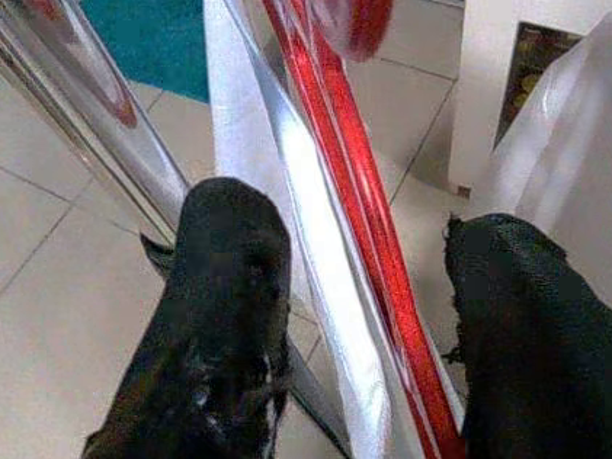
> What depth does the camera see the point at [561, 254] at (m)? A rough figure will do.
0.09
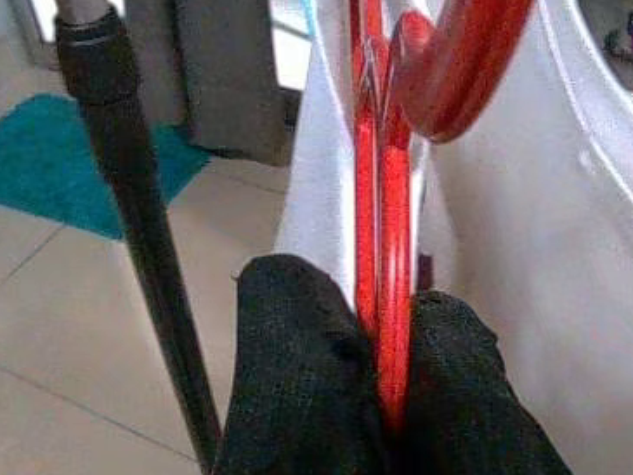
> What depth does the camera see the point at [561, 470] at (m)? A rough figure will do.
0.07
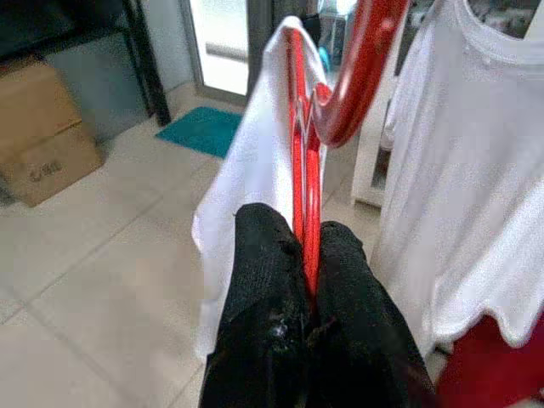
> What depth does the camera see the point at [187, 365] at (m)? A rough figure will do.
0.83
